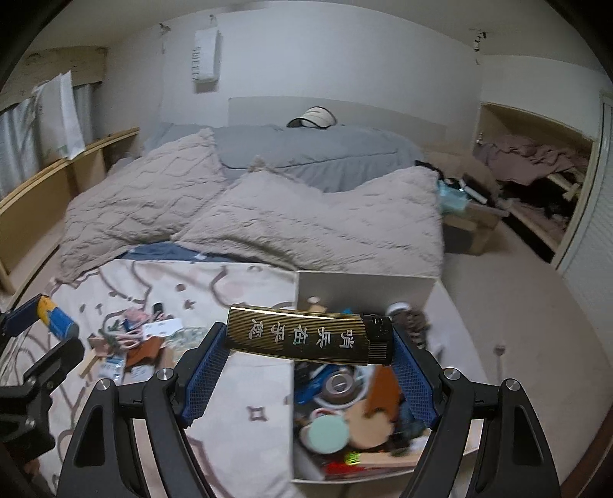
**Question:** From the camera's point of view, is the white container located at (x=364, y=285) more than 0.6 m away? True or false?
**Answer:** False.

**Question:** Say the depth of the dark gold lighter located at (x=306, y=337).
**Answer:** Approximately 0.103 m.

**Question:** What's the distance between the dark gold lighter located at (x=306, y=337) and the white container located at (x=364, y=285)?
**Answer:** Approximately 0.314 m.

